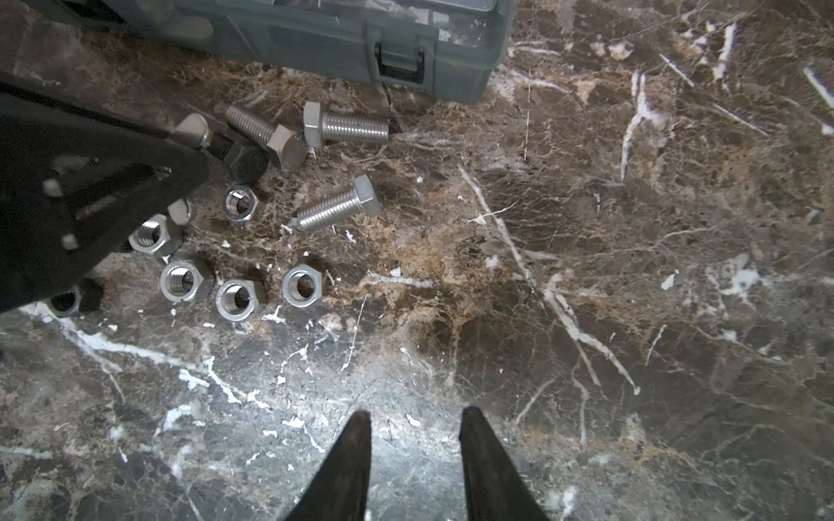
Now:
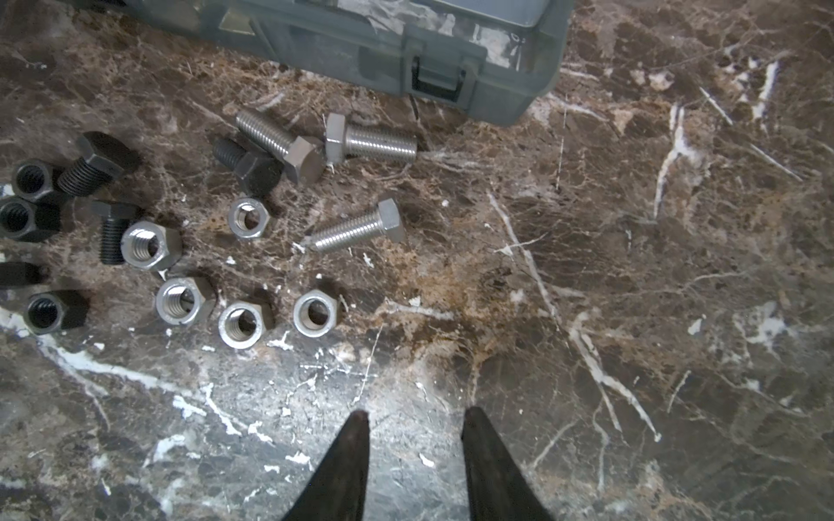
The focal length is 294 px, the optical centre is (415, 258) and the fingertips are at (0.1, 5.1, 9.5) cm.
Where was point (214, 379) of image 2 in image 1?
[215, 353]
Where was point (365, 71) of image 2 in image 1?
[337, 63]
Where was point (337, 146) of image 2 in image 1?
[314, 131]
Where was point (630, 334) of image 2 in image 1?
[604, 293]
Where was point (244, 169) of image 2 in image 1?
[232, 158]
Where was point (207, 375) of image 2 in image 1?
[209, 349]
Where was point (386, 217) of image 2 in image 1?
[361, 192]
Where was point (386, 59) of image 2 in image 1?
[353, 48]
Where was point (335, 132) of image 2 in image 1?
[311, 118]
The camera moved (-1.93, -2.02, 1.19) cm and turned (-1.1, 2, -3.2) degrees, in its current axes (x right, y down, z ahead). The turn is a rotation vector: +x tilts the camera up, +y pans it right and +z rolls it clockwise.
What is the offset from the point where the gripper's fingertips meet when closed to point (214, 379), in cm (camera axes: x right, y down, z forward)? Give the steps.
Same point in image 1: (215, 353)
Lens distortion: small
With the camera's turn undone = (215, 353) rotated by (1.1, -2, 3.2) degrees = (196, 337)
Disparity in y = 337 - 379 = -42 px
Pixels from centre = 337 - 258 = 79 px
Depth = (focal length × move down - pixels from centre × move ahead) / disparity = (294 × (-2.02) - 79 × 1.19) / (-42) = (-593.88 - 94.01) / (-42) = -687.89 / (-42) = 16.4 cm
Right of the camera ≈ -11.2 cm
Down from the camera ≈ 6.3 cm
Offset = (right, down, depth) - fingertips = (-11.2, 6.3, 16.4) - (0.1, 5.1, 9.5) = (-11.3, 1.2, 6.9) cm
Would closing now pinch that exact spot? no
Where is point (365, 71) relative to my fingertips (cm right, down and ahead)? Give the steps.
Same point in image 1: (337, 63)
Lens distortion: small
With the camera's turn undone = (337, 63) rotated by (1.1, -2, 3.2) degrees = (336, 48)
Disparity in x = 336 - 365 = -29 px
Pixels from centre = 336 - 415 = -79 px
Depth = (focal length × move right - pixels from centre × move ahead) / disparity = (294 × (-1.93) - (-79) × 1.19) / (-29) = (-567.42 - (-94.01)) / (-29) = -473.41 / (-29) = 16.3 cm
Right of the camera ≈ -2.8 cm
Down from the camera ≈ -9.7 cm
Offset = (right, down, depth) - fingertips = (-2.8, -9.7, 16.3) - (0.1, 5.1, 9.5) = (-2.9, -14.8, 6.8) cm
Would closing now pinch that exact spot? no
